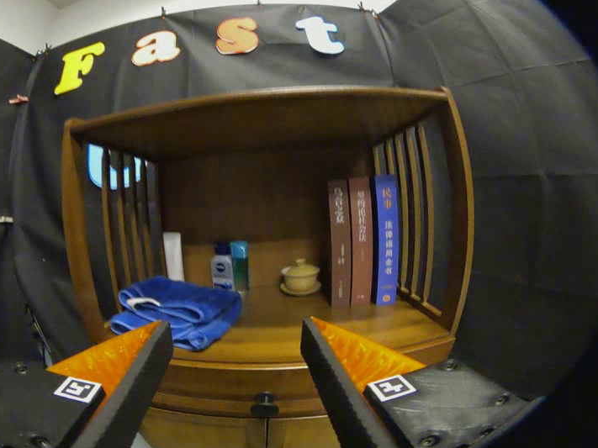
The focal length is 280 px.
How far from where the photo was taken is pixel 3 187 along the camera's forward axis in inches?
25.20

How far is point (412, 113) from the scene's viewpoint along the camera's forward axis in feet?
1.198

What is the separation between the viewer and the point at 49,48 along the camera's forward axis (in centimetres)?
72.1

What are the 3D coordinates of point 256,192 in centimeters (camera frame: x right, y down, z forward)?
(-9.8, -8.6, 63.9)

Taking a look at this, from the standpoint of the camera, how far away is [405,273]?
0.511 meters

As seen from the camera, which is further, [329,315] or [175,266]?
[175,266]

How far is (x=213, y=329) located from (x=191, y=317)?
0.039 meters

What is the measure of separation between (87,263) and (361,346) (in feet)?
1.221

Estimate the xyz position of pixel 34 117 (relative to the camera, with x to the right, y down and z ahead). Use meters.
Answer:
(-1.189, -0.577, 0.729)

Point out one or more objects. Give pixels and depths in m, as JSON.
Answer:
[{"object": "white box", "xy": [173, 255], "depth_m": 0.558}, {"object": "saucer", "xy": [309, 292], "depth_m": 0.562}, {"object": "folded blue towel", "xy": [177, 310], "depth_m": 0.368}, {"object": "shelf roof", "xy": [258, 112], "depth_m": 0.333}, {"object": "countertop", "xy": [283, 331], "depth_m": 0.406}]

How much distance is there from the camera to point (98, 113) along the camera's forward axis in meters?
0.817

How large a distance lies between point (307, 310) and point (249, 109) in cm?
39.8

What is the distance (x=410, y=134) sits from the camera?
46.0 cm

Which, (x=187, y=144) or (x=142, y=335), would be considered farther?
(x=187, y=144)

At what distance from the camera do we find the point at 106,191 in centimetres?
37.7

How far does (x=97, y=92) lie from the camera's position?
811 mm

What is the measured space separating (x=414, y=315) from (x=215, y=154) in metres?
0.568

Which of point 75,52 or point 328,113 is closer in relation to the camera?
point 328,113
